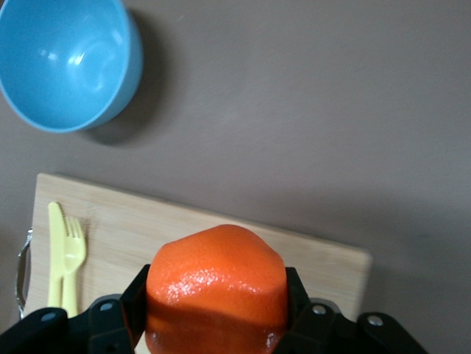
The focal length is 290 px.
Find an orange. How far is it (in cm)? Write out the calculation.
Pixel: (218, 287)
Opposite edges: (146, 289), (287, 289)
Apparent size = 287 − 146 = 141 px
Actual size ≈ 6.4 cm
Distance from the camera = focal length × actual size ÷ apparent size = 290 × 6.4 ÷ 141 = 13.2 cm
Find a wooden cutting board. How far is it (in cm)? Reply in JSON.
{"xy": [128, 225], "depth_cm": 27.8}
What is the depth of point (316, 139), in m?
0.248
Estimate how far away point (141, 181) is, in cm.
28.7
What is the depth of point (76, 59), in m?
0.276
